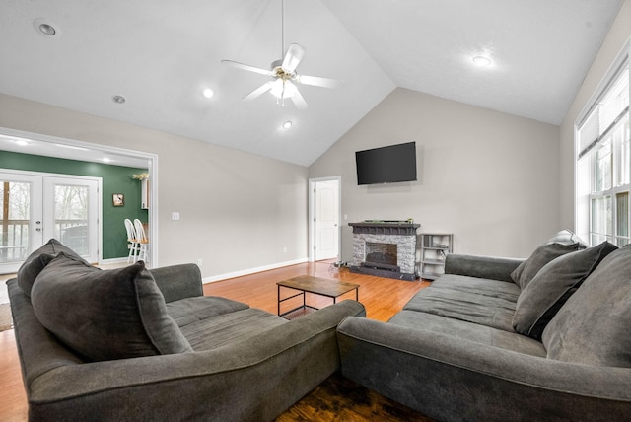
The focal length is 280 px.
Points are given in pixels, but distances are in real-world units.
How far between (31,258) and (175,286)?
3.00ft

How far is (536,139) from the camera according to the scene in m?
4.10

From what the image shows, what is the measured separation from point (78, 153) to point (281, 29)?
190 inches

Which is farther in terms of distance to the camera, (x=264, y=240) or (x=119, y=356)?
(x=264, y=240)

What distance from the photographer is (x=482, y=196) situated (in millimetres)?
4523

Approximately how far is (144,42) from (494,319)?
3896mm

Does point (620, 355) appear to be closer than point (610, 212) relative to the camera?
Yes

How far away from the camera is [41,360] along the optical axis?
0.72 meters

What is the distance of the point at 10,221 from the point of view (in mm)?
5371

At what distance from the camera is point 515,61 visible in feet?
9.02

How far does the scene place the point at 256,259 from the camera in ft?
18.0

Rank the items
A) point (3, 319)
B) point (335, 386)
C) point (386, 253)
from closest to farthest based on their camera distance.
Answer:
point (335, 386) → point (3, 319) → point (386, 253)

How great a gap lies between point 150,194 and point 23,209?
363 centimetres

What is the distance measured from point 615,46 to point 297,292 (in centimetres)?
376

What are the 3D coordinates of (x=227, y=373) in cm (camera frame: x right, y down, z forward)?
(-24, 44, 77)

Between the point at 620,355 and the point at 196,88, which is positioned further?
the point at 196,88

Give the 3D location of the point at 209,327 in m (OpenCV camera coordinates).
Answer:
(-0.65, 0.71, 1.72)

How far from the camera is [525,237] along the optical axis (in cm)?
422

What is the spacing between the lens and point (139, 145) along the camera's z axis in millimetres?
3910

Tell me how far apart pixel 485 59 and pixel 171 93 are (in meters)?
3.67

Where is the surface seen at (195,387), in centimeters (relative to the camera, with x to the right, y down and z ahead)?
(-31, 45, 72)

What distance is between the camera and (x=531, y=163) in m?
4.14

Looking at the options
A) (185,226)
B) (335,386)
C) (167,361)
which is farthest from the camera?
(185,226)
